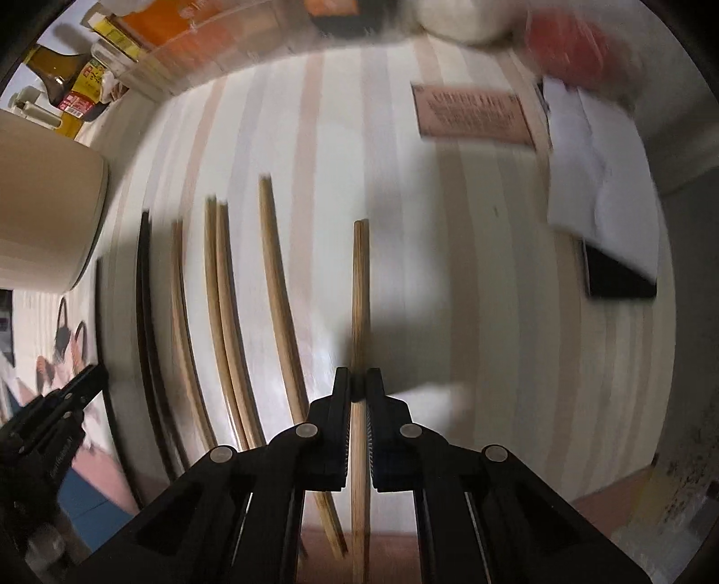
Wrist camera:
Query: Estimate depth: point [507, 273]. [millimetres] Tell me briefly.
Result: Looks like 124 mm.
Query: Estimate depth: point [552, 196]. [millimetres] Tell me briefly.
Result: Looks like 115 mm.
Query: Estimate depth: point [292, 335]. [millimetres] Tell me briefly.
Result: Looks like 136 mm.
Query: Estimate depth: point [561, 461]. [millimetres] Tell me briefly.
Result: Looks like 115 mm.
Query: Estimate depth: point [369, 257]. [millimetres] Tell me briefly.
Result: Looks like 133 mm.
